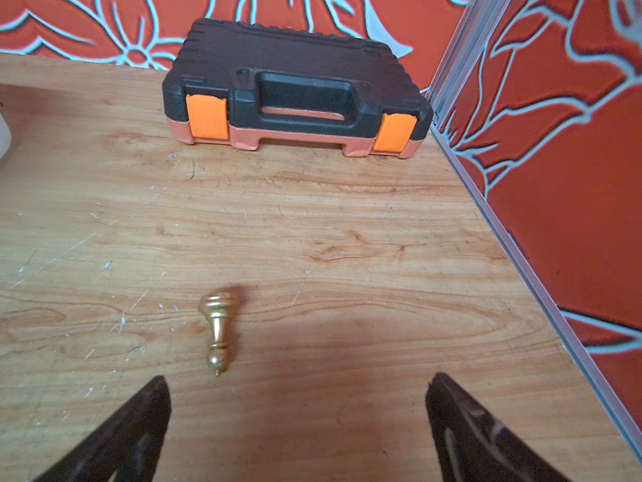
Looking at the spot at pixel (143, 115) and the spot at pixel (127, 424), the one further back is the spot at pixel (143, 115).
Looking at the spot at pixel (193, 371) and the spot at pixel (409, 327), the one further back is the spot at pixel (409, 327).
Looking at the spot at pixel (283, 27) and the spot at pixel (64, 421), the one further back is the spot at pixel (283, 27).
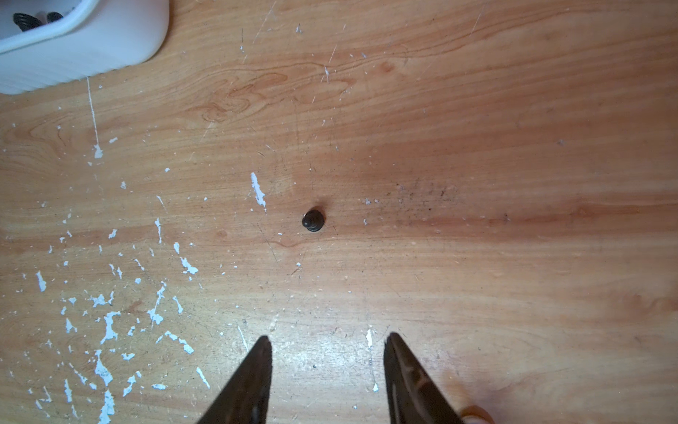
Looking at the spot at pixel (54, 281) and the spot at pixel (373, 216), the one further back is the spot at pixel (54, 281).
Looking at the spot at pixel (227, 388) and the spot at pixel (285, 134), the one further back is the spot at pixel (285, 134).
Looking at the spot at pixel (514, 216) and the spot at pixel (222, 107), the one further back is the spot at pixel (222, 107).
